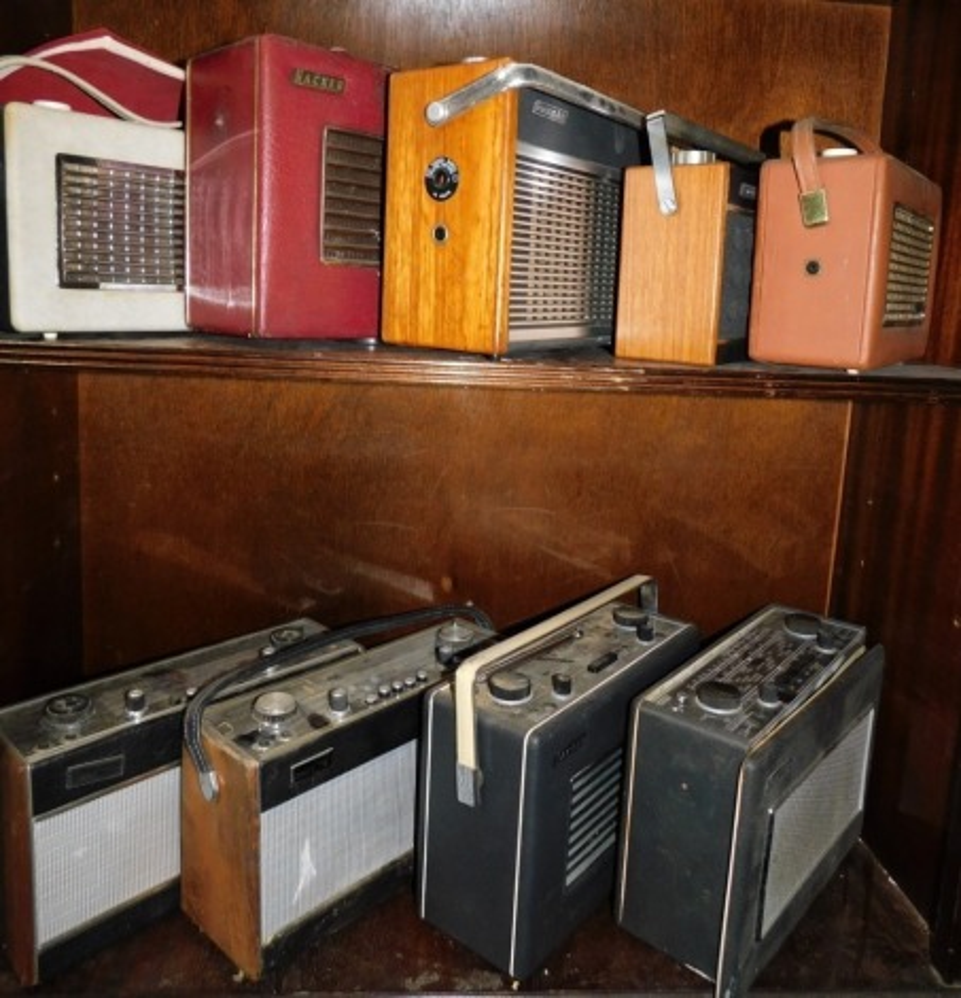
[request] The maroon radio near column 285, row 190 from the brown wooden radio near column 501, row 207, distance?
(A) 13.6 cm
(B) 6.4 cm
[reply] A
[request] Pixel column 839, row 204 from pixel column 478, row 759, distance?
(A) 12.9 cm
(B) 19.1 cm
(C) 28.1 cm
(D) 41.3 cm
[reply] D
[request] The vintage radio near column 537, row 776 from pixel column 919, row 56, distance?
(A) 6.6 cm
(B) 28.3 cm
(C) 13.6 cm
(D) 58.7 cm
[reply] D
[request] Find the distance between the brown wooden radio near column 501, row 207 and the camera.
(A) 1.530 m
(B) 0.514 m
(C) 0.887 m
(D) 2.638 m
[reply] C
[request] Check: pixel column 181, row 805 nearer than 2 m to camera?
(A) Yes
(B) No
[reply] A
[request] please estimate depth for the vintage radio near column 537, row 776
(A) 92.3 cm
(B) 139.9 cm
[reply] A
